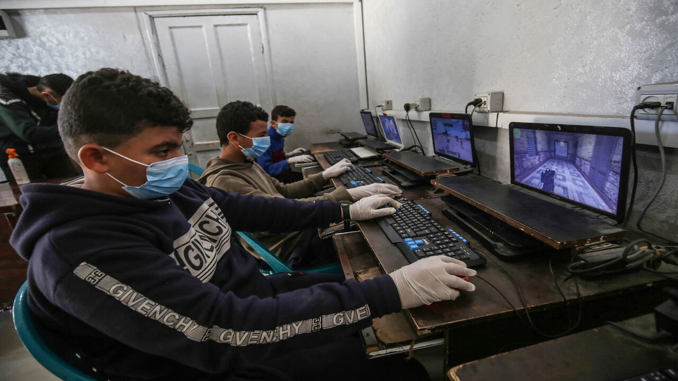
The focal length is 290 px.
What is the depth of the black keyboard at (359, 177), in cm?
175.1
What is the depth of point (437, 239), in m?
0.870
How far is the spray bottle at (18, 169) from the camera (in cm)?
225.0
